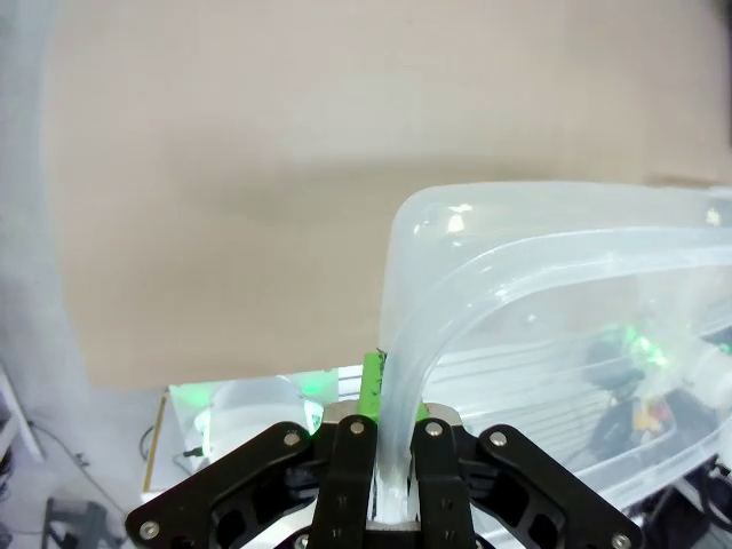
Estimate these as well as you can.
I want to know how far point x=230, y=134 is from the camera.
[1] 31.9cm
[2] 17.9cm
1

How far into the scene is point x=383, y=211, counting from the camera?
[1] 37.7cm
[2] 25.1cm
1

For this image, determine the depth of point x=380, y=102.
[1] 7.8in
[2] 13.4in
2

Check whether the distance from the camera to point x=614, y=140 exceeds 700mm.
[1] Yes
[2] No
2

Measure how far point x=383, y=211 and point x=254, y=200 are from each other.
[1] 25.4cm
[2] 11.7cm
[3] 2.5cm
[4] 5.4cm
2

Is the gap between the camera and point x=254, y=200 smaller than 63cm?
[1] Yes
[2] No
1

